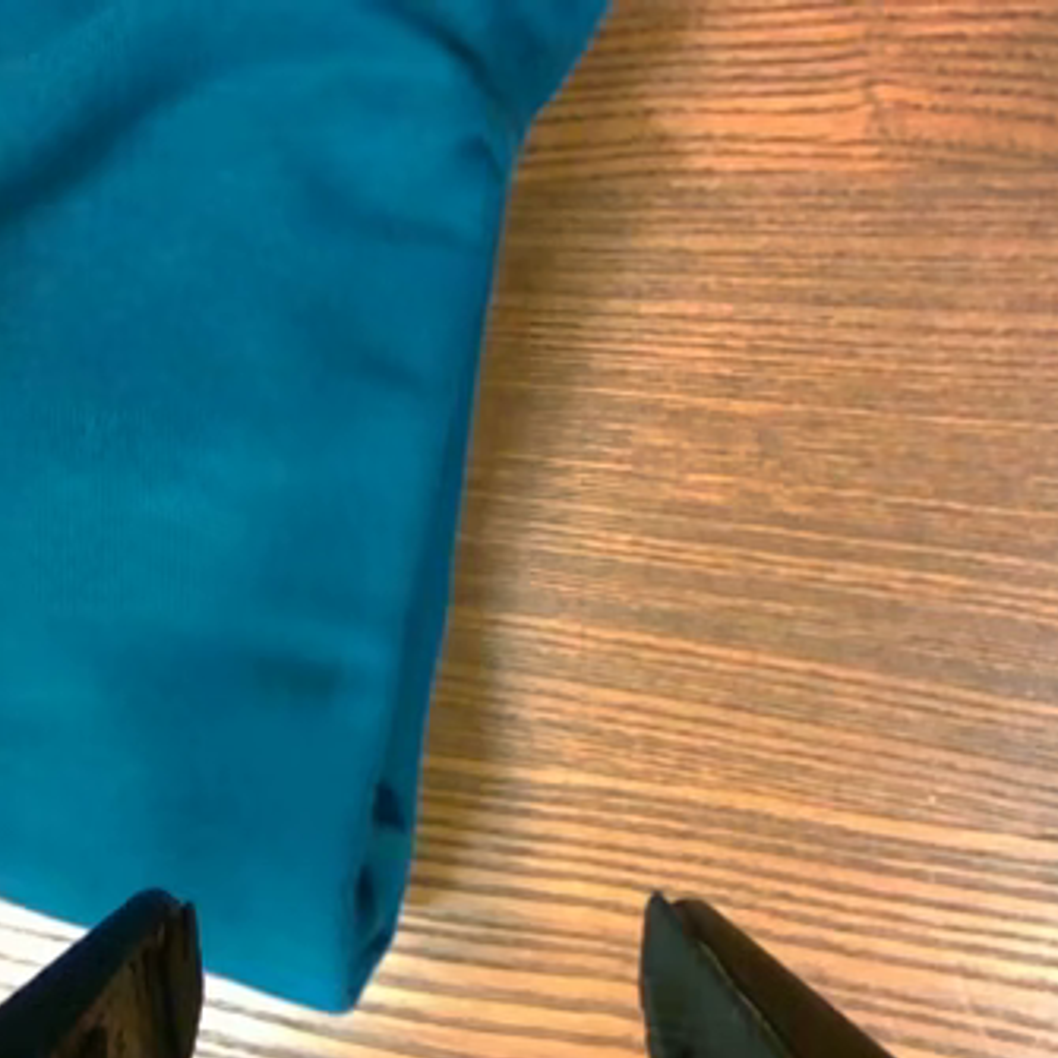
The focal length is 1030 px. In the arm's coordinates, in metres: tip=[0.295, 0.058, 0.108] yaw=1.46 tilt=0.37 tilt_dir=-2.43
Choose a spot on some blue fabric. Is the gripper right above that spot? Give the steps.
Blue fabric: pixel (45, 326)
Where the gripper would land: (584, 635)
Gap right in the picture ≈ -0.115 m
Gap up in the picture ≈ 0.062 m
Picture right, in the arm's axes = (cos(yaw), sin(yaw)) = (cos(1.46), sin(1.46)) = (0.111, 0.994)
Picture up, in the arm's axes = (-sin(yaw), cos(yaw)) = (-0.994, 0.111)
Move = gap right × picture right + gap up × picture up = -0.115 × (0.111, 0.994) + 0.062 × (-0.994, 0.111) = (-0.074, -0.107) m
New position = tip + move = (0.295, 0.058) + (-0.074, -0.107) = (0.221, -0.049) m
Length of the move = √((-0.074)² + (-0.107)²) = 0.130 m
Lined up (within 0.02 m)? 0.130 ≥ 0.02, so no
